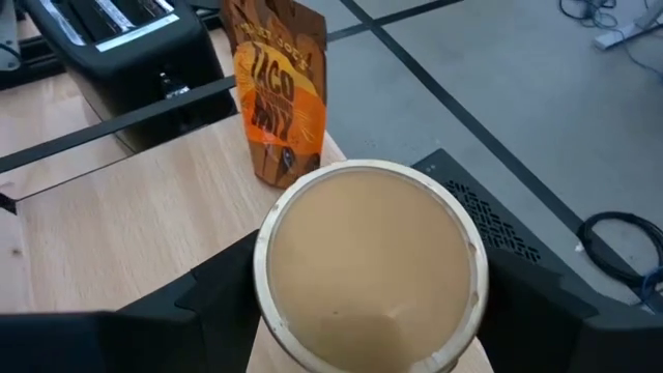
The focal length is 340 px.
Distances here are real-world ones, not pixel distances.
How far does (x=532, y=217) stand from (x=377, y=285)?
1.35m

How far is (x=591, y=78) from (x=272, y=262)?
209.4 cm

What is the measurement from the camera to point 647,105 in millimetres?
1545

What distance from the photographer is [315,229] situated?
0.298 feet

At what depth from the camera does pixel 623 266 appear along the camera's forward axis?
112.4cm

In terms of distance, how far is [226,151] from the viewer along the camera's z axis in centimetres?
24.0

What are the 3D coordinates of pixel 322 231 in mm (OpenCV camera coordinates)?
(-3, 11, 91)

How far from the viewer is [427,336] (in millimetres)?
79

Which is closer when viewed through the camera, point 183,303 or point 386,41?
point 183,303

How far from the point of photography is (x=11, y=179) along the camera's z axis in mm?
393

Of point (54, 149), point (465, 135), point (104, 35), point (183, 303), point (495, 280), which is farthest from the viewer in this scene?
point (465, 135)

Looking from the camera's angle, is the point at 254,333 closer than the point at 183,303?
No

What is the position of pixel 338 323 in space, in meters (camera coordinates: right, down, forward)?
(0.001, 0.033, 0.082)

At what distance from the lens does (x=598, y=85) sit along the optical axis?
161.4cm

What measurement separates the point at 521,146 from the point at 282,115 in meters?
1.47

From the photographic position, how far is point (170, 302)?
0.06 m

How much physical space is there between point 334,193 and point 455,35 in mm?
2018

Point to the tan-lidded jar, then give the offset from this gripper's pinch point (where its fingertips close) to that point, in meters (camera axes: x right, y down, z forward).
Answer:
(368, 265), offset (-0.001, 0.002, -0.021)
